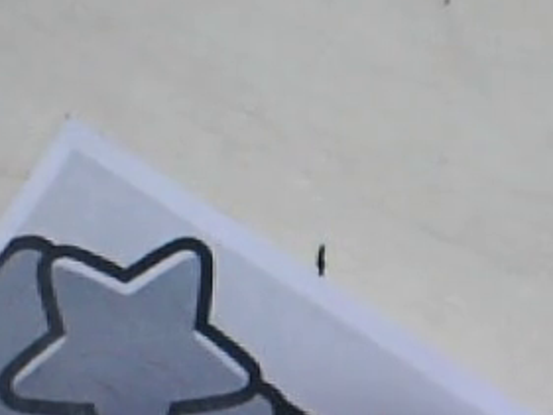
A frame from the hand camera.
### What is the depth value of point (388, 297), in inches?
6.1 in

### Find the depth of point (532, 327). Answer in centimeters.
15.1 cm

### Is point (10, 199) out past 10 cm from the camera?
Yes

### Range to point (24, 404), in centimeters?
15.3 cm

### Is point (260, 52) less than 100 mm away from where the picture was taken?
No

